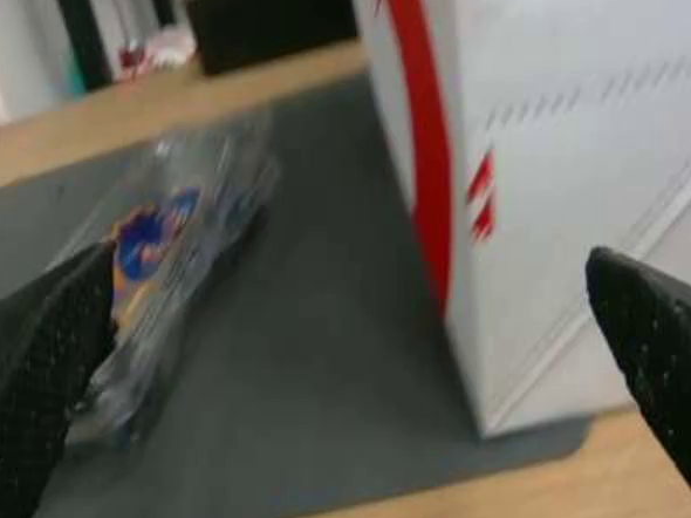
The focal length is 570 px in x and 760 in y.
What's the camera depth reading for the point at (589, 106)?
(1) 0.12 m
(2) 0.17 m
(2) 0.17 m

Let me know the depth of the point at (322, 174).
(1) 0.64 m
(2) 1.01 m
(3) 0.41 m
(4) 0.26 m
(3) 0.41 m

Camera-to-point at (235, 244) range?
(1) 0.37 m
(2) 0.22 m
(1) 0.37 m

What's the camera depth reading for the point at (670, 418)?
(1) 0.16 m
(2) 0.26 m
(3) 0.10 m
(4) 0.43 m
(3) 0.10 m

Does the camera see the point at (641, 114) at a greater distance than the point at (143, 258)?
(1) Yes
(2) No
(2) No

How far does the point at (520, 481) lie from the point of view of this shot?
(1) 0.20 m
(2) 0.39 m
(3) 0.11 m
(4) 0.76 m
(1) 0.20 m

